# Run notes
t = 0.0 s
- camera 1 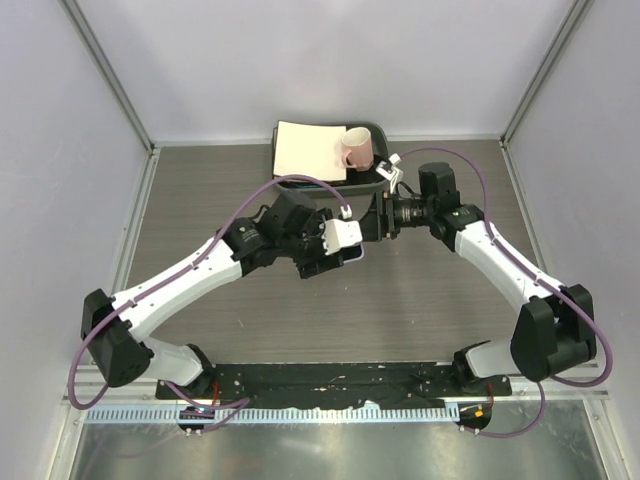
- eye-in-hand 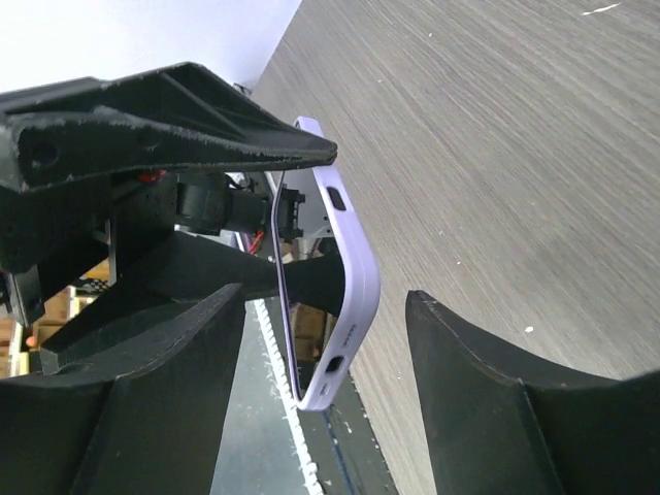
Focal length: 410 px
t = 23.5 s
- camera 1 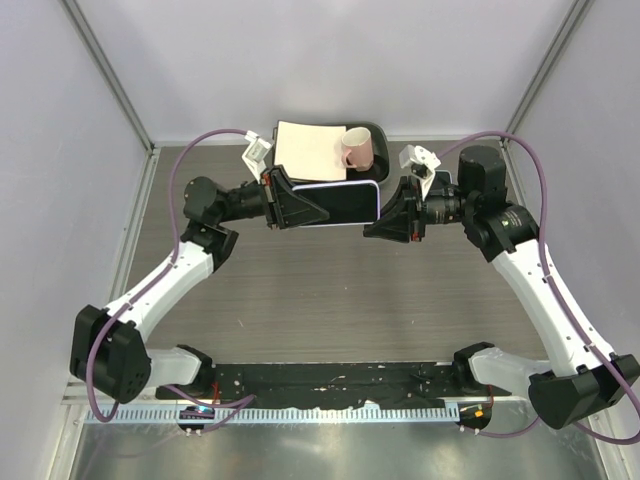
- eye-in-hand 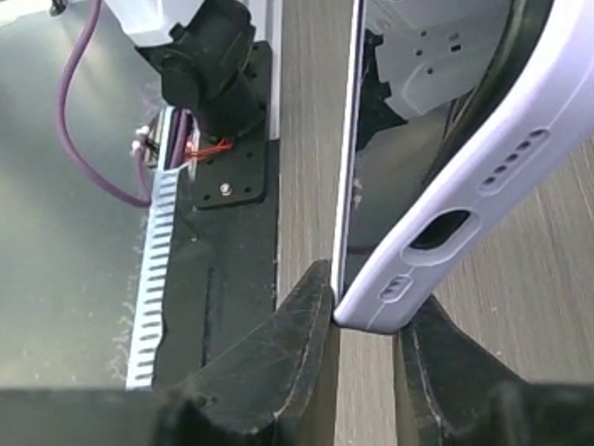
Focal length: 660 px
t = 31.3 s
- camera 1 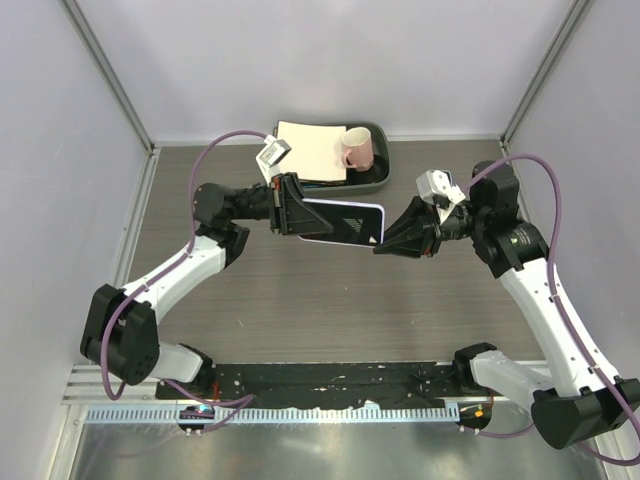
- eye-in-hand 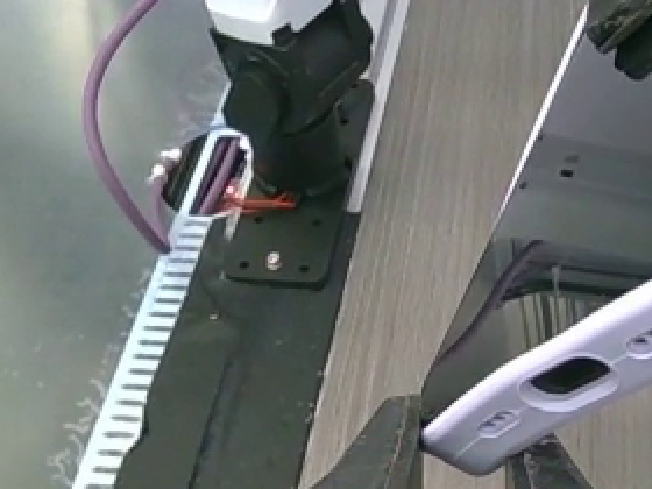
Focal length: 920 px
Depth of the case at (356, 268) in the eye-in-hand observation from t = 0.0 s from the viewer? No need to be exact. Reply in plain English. Measured from the camera, the case at (356, 268) in the eye-in-hand observation from t = 0.0 s is 0.13 m away.
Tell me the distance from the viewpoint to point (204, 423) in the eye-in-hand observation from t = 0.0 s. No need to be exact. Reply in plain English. Measured from the camera, point (204, 423) in the eye-in-hand observation from t = 0.0 s is 0.10 m away.
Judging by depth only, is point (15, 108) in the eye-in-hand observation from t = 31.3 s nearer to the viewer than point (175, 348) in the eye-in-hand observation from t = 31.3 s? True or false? false
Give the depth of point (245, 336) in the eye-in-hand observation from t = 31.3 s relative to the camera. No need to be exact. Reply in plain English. In camera coordinates, point (245, 336) in the eye-in-hand observation from t = 31.3 s has a depth of 0.58 m.
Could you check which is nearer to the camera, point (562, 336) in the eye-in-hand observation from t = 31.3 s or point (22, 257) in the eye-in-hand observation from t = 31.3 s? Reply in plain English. From the camera's viewpoint, the closer of point (562, 336) in the eye-in-hand observation from t = 31.3 s and point (22, 257) in the eye-in-hand observation from t = 31.3 s is point (562, 336) in the eye-in-hand observation from t = 31.3 s.
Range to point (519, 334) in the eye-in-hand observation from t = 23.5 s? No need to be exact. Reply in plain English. The camera sees point (519, 334) in the eye-in-hand observation from t = 23.5 s at a depth of 0.47 m.
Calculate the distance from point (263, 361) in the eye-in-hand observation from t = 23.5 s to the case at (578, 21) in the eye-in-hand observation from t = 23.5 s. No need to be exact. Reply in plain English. From point (263, 361) in the eye-in-hand observation from t = 23.5 s to the case at (578, 21) in the eye-in-hand observation from t = 23.5 s it is 0.06 m.
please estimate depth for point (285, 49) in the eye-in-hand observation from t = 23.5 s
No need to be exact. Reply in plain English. The camera sees point (285, 49) in the eye-in-hand observation from t = 23.5 s at a depth of 0.70 m.
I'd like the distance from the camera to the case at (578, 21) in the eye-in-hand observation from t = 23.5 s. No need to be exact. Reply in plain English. The camera sees the case at (578, 21) in the eye-in-hand observation from t = 23.5 s at a depth of 0.06 m.
